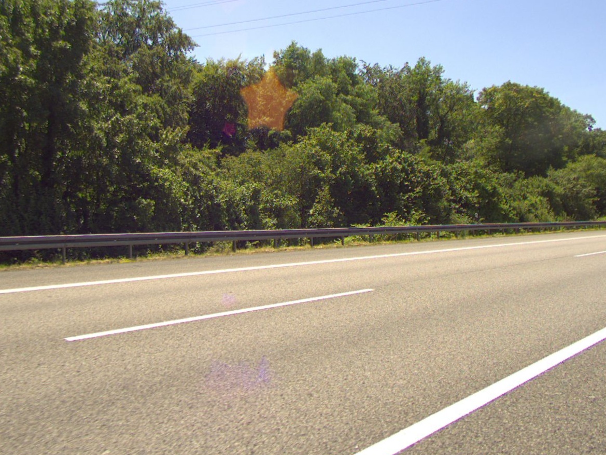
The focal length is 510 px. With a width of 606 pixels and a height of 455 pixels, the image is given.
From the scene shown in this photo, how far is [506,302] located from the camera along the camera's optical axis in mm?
8717

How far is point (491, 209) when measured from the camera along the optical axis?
129 ft

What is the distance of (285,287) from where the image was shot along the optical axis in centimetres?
947

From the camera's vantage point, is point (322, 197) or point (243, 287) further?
point (322, 197)

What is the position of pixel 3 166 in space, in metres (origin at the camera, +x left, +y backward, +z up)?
(9.91, -15.80, 1.94)

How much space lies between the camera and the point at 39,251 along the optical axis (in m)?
14.1

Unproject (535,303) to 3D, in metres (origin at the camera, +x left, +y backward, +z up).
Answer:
(-3.53, -8.65, -1.12)

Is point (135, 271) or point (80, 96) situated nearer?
point (135, 271)

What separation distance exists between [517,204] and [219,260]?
3580 cm

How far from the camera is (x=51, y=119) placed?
17094mm

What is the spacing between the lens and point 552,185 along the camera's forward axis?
50.0 m

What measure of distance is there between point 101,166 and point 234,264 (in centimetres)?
638

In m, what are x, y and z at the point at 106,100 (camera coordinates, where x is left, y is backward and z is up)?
(7.42, -18.44, 4.61)

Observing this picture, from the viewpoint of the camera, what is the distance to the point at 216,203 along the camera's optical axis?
67.0ft

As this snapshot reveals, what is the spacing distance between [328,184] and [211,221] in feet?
23.4

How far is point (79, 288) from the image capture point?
8582 millimetres

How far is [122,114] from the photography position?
1853cm

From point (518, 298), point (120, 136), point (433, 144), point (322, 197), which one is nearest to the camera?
point (518, 298)

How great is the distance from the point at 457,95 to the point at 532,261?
64.7m

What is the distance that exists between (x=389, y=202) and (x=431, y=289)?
23773mm

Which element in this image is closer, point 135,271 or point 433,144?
point 135,271

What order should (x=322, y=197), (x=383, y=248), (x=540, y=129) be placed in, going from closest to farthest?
(x=383, y=248), (x=322, y=197), (x=540, y=129)

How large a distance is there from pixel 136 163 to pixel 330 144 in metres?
14.3
